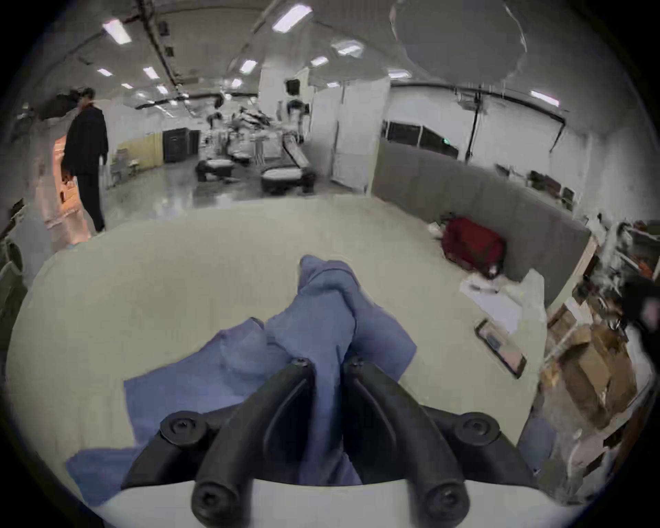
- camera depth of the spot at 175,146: 4.64m
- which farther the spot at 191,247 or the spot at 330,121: the spot at 330,121
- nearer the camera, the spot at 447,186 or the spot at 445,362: the spot at 445,362
